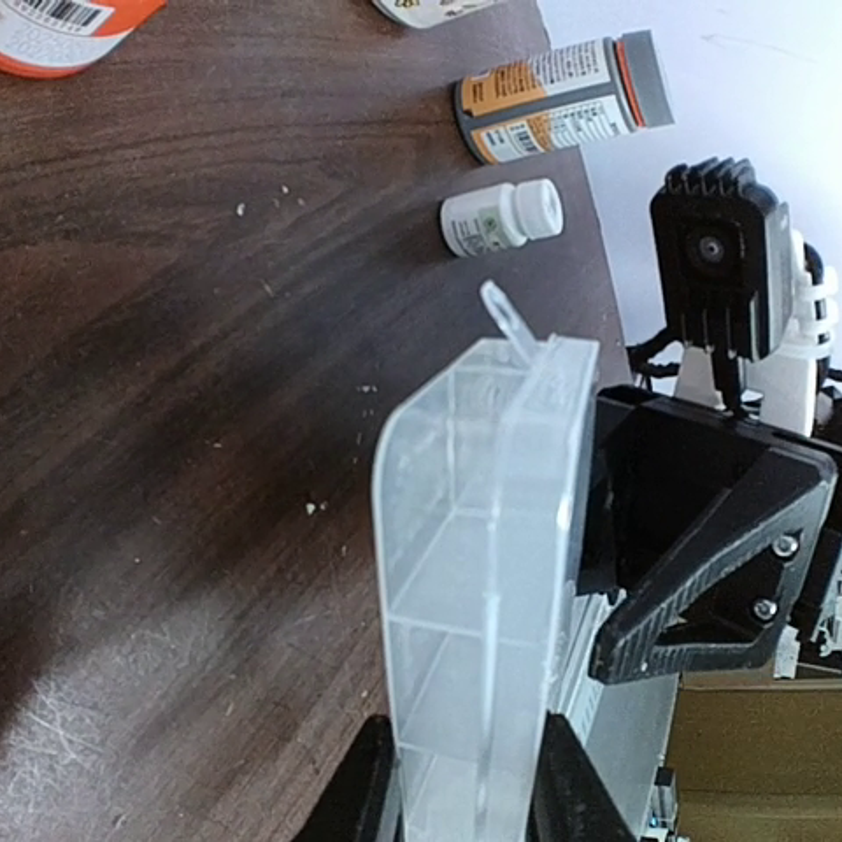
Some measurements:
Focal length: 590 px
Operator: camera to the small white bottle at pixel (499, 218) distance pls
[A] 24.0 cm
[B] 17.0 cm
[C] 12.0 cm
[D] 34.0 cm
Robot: A
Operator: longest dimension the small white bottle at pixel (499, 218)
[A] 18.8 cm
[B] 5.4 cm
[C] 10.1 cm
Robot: B
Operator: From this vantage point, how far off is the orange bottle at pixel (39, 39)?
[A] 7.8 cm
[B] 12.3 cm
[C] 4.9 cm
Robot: A
